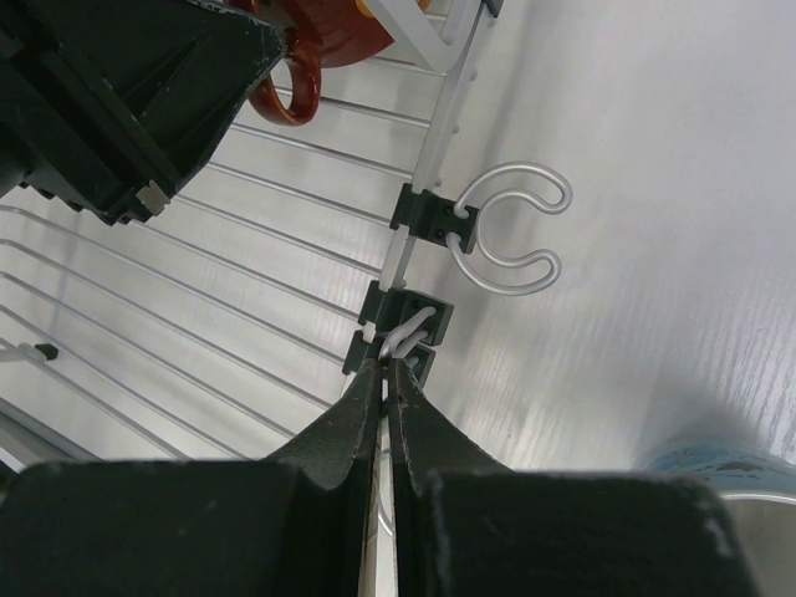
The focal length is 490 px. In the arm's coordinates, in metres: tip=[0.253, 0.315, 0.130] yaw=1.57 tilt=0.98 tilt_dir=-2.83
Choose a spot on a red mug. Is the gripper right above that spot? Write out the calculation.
Red mug: pixel (330, 34)
Where the gripper would land: (478, 349)
Gap right in the image ≈ -0.046 m
Gap up in the image ≈ 0.138 m
Image right, in the arm's axes = (cos(yaw), sin(yaw)) = (cos(1.57), sin(1.57)) = (0.001, 1.000)
Image up, in the arm's axes = (-sin(yaw), cos(yaw)) = (-1.000, 0.001)
Move = gap right × image right + gap up × image up = -0.046 × (0.001, 1.000) + 0.138 × (-1.000, 0.001) = (-0.138, -0.046) m
Target = tip + move = (0.253, 0.315) + (-0.138, -0.046) = (0.115, 0.269) m
Distance to move = √((-0.138)² + (-0.046)²) = 0.145 m
Lined up (within 0.02 m)? 0.145 ≥ 0.02, so no
